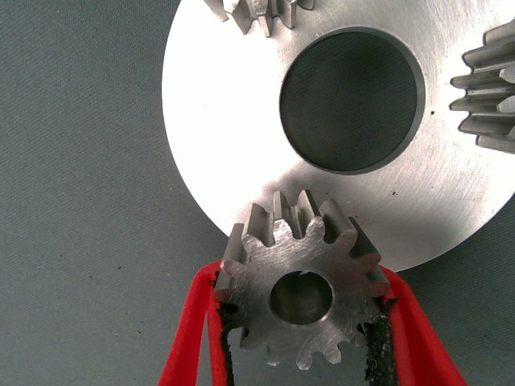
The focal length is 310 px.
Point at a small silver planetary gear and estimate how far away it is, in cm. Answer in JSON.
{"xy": [299, 277], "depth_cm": 8.3}
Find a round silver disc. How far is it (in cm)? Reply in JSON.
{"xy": [233, 129], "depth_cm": 11.6}
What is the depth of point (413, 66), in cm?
10.9
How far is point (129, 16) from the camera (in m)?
0.111
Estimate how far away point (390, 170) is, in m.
0.116
